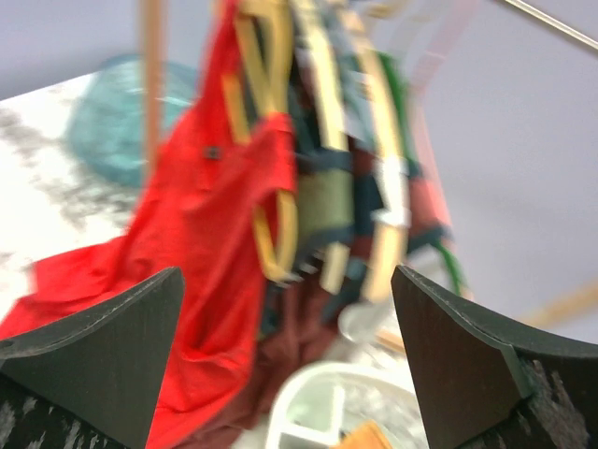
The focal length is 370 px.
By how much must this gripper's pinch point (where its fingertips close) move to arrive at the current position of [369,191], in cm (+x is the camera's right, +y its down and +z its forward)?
(6.0, -4.7, 14.1)

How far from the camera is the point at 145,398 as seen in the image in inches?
4.41

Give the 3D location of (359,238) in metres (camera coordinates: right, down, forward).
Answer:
(0.047, 0.010, 0.301)

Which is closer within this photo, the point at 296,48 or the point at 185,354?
the point at 296,48

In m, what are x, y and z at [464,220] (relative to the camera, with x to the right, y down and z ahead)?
(0.314, -0.012, 0.703)

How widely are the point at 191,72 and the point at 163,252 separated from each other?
1.953ft

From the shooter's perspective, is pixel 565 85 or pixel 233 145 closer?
pixel 233 145

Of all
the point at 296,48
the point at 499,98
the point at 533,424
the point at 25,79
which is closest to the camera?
the point at 533,424

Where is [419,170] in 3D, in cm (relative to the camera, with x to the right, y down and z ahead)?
(9.9, -4.7, 30.8)

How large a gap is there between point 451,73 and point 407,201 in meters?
0.371

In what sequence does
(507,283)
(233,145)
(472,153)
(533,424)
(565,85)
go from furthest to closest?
(507,283), (472,153), (565,85), (233,145), (533,424)

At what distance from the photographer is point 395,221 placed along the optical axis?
29.2cm

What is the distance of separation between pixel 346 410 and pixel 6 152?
74.8cm

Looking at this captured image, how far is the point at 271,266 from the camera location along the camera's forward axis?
0.325m

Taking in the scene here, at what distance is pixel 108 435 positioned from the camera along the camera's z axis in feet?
0.299

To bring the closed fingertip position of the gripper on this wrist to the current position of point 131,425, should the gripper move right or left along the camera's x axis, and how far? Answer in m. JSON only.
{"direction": "left", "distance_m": 0.042}

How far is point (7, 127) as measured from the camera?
70.4 centimetres

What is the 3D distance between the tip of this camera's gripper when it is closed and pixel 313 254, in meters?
0.166

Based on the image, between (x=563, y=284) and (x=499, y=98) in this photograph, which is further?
(x=563, y=284)

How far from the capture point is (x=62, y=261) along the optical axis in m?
0.539

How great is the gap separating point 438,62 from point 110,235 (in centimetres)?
62.5

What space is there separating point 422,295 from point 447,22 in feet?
1.847

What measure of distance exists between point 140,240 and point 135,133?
1.296 ft

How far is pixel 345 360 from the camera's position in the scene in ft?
1.673

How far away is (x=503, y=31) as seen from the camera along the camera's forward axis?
502 millimetres

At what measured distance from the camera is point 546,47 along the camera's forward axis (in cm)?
48.5

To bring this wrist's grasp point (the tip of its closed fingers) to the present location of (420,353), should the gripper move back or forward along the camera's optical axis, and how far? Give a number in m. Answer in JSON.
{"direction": "back", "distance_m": 0.033}
